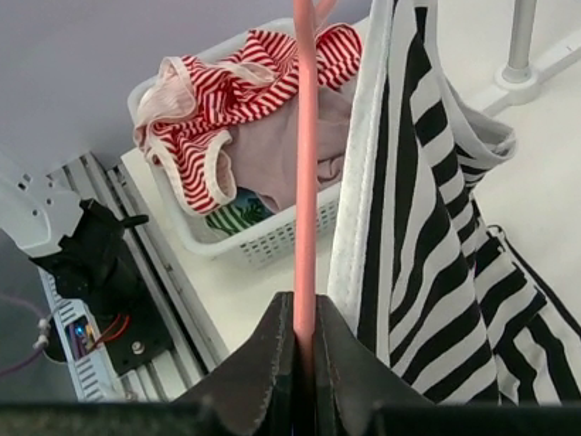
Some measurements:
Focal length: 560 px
Prompt: Quick one: depth of the point at (27, 129)?
A: 128 cm
B: 82 cm
Response: B: 82 cm

Prompt: i need the depth for the point at (94, 373)
A: 39 cm
B: 24 cm
C: 63 cm
D: 15 cm
Response: C: 63 cm

Prompt: What's the depth of the point at (482, 186) in this frame?
A: 125 cm
B: 34 cm
C: 65 cm
Response: C: 65 cm

